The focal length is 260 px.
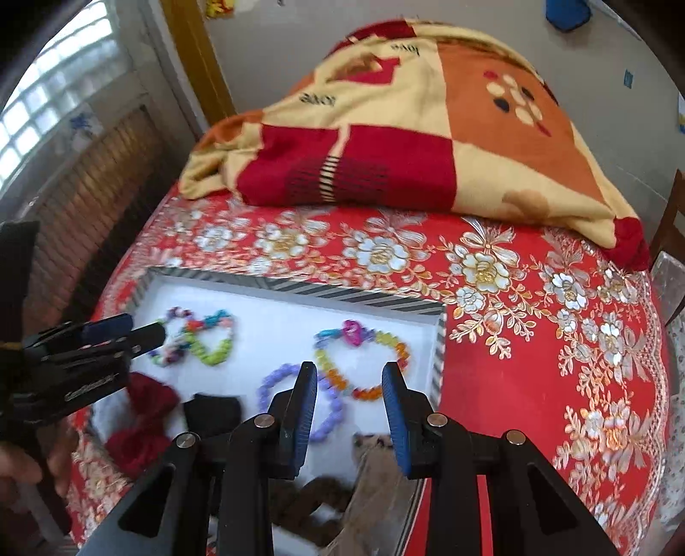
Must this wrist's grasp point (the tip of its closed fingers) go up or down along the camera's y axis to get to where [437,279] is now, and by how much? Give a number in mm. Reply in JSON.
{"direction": "up", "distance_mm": 59}

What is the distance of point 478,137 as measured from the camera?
0.245m

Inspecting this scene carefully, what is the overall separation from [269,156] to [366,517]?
1.322ft

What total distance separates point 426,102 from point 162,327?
39.4 centimetres

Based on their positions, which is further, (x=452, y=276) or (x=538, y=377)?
(x=452, y=276)

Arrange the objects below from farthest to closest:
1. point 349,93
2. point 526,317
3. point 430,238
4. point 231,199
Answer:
point 231,199 → point 349,93 → point 430,238 → point 526,317

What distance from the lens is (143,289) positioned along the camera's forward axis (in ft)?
0.825

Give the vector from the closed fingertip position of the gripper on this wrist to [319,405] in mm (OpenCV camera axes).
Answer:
(-21, 43, 64)

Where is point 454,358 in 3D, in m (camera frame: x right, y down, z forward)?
(0.090, 0.045, 0.201)

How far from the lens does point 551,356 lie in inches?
7.24

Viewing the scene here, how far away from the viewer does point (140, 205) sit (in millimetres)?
439

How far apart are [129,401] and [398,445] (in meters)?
0.257

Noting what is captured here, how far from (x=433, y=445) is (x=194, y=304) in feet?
0.896

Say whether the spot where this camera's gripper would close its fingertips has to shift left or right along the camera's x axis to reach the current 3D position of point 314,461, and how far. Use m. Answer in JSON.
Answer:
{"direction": "left", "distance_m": 0.024}

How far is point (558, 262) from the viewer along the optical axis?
0.229m

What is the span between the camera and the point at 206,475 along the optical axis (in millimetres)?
61

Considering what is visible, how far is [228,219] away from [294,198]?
10.3 centimetres

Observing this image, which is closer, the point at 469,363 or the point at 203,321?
the point at 469,363

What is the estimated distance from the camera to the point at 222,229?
0.318 meters

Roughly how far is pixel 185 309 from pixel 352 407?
0.208m

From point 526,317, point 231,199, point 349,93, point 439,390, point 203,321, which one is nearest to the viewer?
point 439,390

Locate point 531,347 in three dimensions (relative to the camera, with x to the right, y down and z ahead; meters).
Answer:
(0.168, 0.040, 0.192)

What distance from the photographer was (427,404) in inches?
3.45

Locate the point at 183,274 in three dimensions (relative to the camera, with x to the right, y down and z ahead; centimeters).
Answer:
(-17.7, -3.2, 25.1)

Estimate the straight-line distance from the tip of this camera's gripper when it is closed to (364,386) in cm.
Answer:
7.4

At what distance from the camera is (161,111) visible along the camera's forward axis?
38.3cm

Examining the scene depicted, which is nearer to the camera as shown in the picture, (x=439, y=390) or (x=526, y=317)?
(x=439, y=390)
